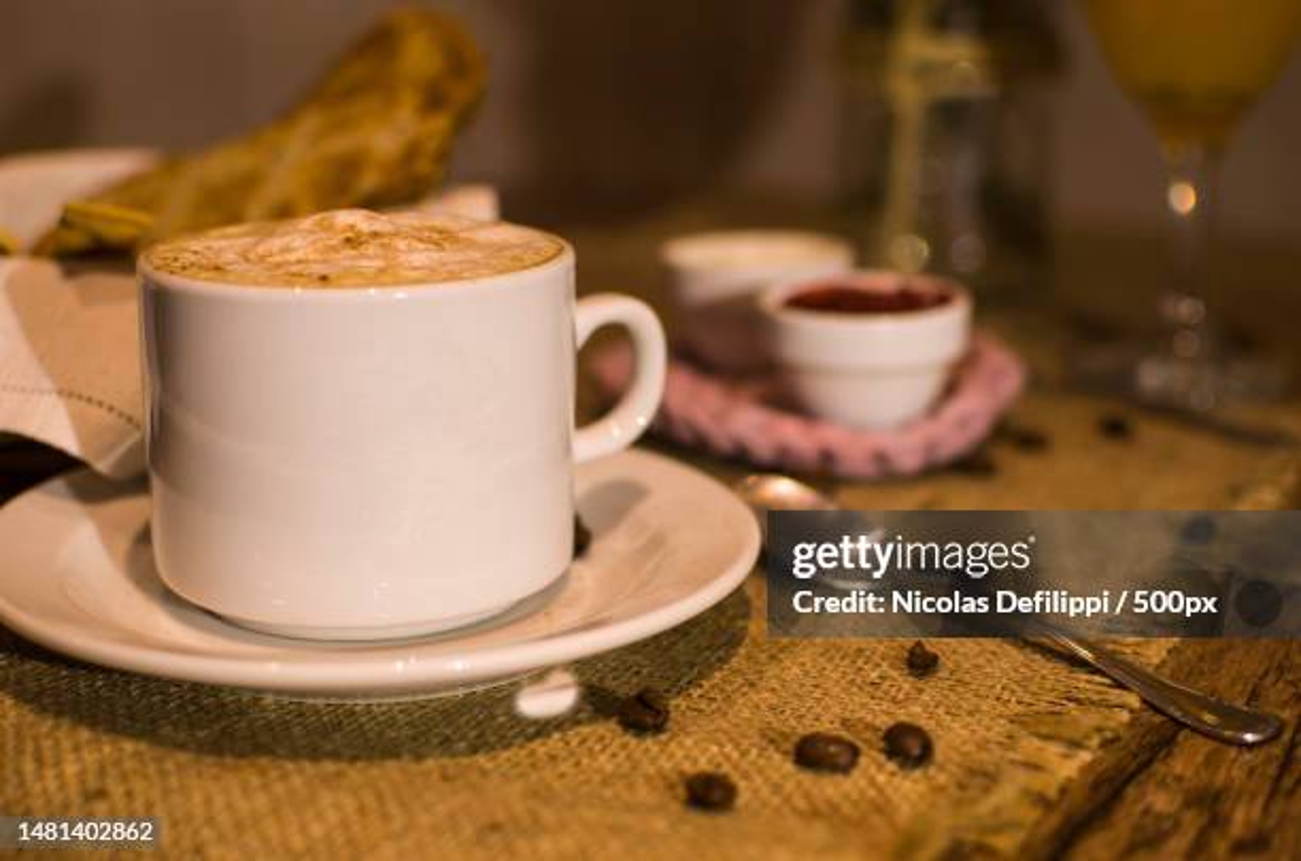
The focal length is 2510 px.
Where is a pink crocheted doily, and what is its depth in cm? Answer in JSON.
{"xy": [825, 441], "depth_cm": 69.5}
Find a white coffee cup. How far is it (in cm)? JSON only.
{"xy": [375, 445], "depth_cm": 51.6}
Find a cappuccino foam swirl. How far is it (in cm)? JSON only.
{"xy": [353, 251], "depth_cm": 52.9}
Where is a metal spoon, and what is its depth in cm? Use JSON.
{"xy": [1080, 649], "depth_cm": 55.6}
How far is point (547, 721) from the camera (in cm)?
52.9
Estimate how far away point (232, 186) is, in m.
0.677
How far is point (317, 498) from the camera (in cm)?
51.9
